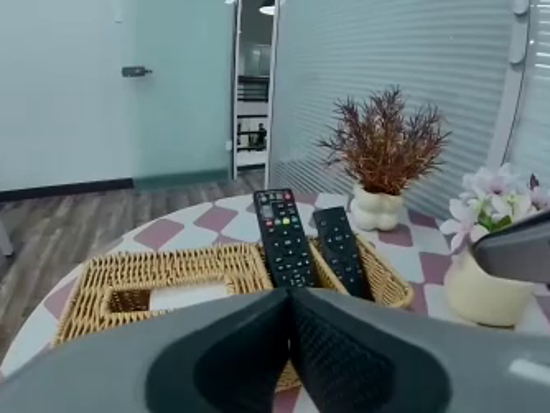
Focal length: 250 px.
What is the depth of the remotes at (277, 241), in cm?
28.4
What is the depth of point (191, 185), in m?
2.210
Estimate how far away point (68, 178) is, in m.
1.725
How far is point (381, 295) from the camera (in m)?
0.248
